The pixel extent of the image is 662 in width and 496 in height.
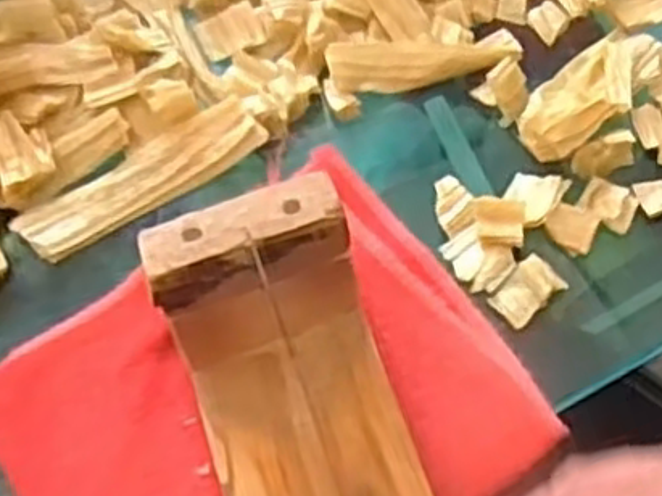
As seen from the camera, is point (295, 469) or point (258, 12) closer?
point (295, 469)

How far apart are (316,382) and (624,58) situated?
19.4cm

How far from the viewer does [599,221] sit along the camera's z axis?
1.333 feet

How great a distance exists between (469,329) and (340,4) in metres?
0.173

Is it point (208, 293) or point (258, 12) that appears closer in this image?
point (208, 293)

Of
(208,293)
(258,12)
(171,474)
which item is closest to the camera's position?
(208,293)

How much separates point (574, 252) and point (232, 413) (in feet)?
0.458

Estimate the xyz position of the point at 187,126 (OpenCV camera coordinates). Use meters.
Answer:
(-0.056, -0.052, 0.448)

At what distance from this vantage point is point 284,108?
453 mm

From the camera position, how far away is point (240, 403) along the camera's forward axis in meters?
0.368

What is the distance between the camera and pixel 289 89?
17.73 inches

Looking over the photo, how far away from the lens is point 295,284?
13.85 inches

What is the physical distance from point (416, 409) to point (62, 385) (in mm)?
121

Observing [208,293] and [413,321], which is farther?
[413,321]

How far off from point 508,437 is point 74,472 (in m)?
0.143

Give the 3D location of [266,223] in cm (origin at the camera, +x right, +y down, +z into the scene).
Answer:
(-1.8, -0.8, 33.0)

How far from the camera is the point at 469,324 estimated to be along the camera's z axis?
1.273 ft

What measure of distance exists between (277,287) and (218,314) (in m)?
0.020

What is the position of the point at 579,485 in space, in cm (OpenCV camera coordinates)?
(6.2, 5.9, 25.9)

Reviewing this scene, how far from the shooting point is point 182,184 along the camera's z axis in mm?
445

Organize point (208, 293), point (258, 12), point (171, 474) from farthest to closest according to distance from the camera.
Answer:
point (258, 12) > point (171, 474) > point (208, 293)

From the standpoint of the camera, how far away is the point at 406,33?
467 millimetres

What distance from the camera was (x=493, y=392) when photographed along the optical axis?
1.220 ft
